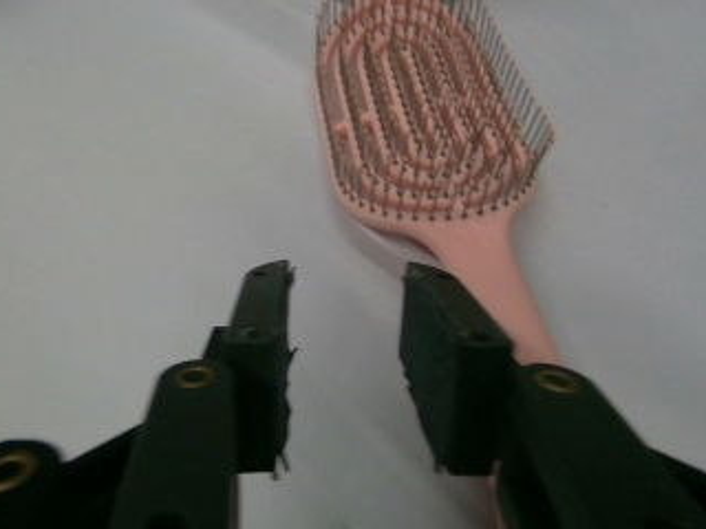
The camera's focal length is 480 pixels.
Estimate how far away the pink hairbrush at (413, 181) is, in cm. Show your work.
Real size ≈ 6.5 cm
Opposite edges: (334, 183), (532, 180)
Apparent size = √((532 - 334)² + (183 - 180)²) = 198 px
Distance from the camera = focal length · real size / apparent size = 480 · 6.5 / 198 = 15.8 cm
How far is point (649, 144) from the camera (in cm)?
17.3
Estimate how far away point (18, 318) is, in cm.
16.8
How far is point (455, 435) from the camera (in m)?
0.074
